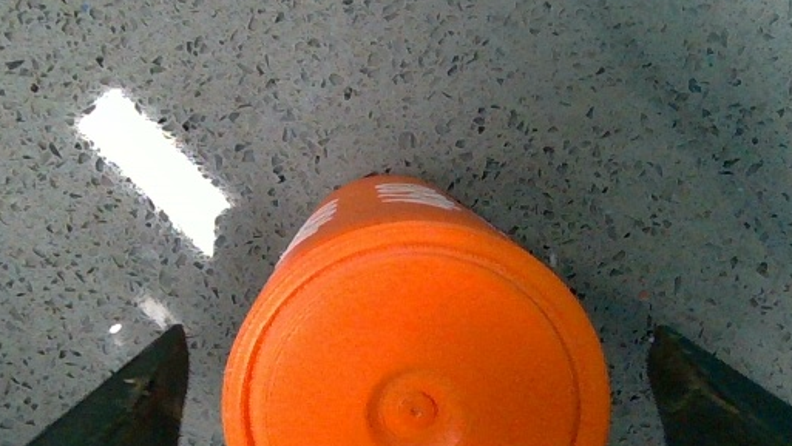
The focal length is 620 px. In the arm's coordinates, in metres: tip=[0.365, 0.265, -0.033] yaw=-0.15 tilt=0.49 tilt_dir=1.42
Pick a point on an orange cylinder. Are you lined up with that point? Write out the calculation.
Orange cylinder: pixel (417, 403)
Where the gripper would land: (404, 341)
Error right in the image ≈ -0.001 m
Error up in the image ≈ 0.001 m
Image right, in the arm's axes = (cos(yaw), sin(yaw)) = (cos(-0.15), sin(-0.15)) = (0.989, -0.149)
Image up, in the arm's axes = (-sin(yaw), cos(yaw)) = (0.149, 0.989)
Move = error right × image right + error up × image up = -0.001 × (0.989, -0.149) + 0.001 × (0.149, 0.989) = (-0.001, 0.001) m
Target = tip + move = (0.365, 0.265) + (-0.001, 0.001) = (0.364, 0.266) m
Distance to move = √((-0.001)² + 0.001²) = 0.001 m
Lined up (within 0.02 m)? 0.001 < 0.02, so yes
